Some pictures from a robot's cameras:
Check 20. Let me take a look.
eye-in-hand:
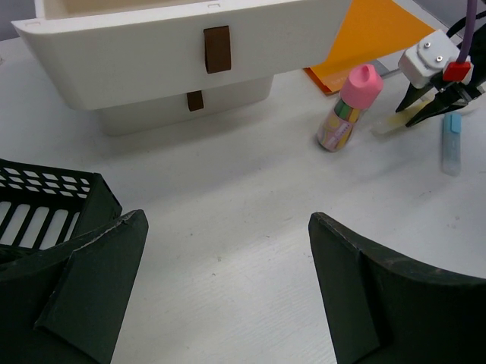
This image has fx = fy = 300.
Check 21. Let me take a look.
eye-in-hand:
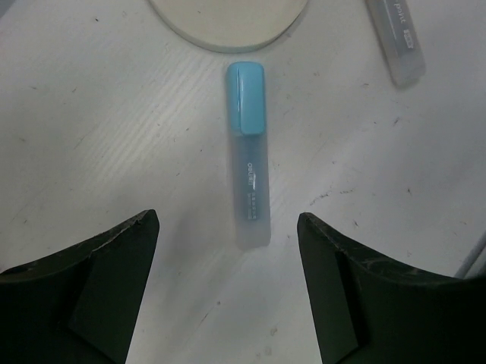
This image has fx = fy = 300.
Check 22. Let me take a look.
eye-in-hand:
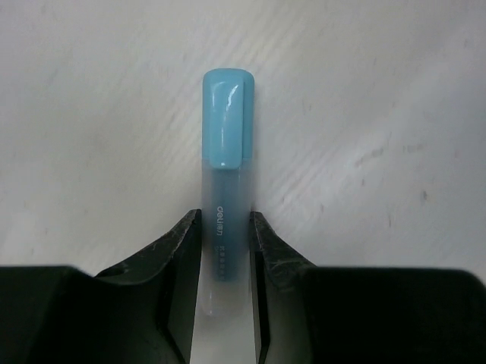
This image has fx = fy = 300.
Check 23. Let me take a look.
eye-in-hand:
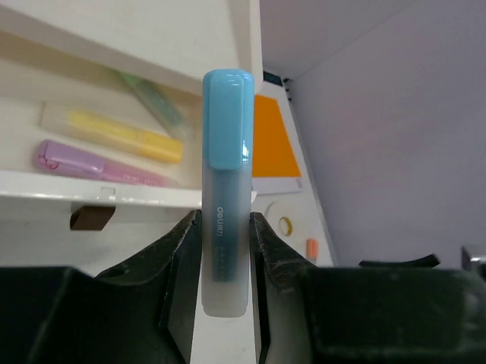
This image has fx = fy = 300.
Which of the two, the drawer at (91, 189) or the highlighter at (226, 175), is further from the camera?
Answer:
drawer
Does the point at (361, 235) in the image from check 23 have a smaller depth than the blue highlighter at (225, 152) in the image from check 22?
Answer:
No.
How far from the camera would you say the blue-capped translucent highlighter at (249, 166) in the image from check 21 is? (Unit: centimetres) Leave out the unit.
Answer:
18.8
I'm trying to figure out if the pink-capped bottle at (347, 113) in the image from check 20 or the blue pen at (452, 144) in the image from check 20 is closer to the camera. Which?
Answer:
pink-capped bottle
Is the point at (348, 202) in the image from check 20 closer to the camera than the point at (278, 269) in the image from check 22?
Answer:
No.
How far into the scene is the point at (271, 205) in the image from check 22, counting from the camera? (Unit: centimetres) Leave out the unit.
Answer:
14.9
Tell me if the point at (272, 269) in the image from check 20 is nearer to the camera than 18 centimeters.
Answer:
No.
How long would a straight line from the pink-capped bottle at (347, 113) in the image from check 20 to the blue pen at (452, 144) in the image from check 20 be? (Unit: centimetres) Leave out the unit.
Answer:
20.8
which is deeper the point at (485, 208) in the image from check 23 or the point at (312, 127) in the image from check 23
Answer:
point at (312, 127) in the image from check 23
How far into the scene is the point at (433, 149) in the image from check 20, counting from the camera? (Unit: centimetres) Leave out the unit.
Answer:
46.0
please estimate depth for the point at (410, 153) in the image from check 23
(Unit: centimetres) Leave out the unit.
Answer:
66.0
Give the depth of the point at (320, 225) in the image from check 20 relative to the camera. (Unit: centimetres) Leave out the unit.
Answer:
13.0
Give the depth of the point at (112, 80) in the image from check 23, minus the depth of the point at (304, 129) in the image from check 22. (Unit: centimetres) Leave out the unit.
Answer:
13.4
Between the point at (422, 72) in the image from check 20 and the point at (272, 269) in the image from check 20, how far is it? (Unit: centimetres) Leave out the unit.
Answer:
27.4
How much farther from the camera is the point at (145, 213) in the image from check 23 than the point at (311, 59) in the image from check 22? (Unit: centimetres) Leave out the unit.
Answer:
9.0
